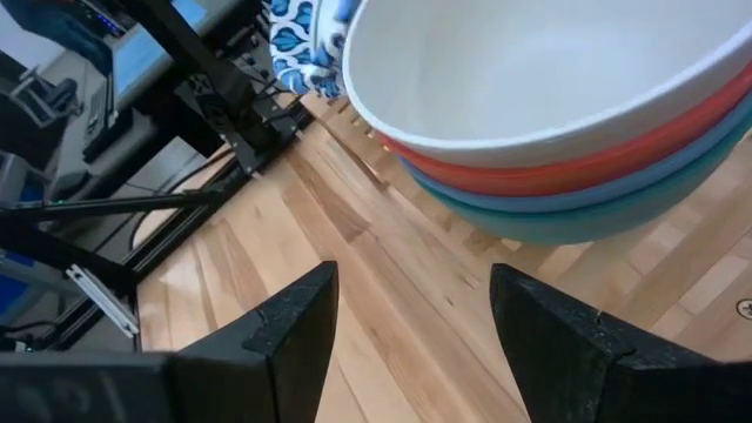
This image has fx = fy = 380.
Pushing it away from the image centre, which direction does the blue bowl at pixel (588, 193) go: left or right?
Right
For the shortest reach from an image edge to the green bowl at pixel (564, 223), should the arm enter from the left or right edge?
Right
